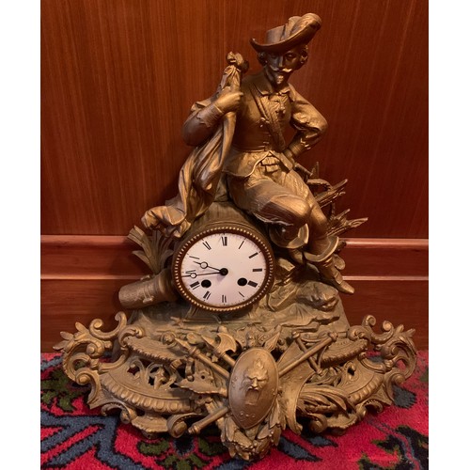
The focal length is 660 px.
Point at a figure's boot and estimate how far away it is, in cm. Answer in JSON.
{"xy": [329, 267], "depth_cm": 66.2}
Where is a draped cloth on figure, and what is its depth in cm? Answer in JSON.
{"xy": [200, 167], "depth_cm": 58.8}
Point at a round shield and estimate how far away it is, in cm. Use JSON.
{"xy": [253, 387], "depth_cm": 57.6}
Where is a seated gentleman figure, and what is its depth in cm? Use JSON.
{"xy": [270, 148], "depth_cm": 62.4}
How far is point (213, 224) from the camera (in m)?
0.612
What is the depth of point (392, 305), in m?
0.802
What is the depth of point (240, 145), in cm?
62.0
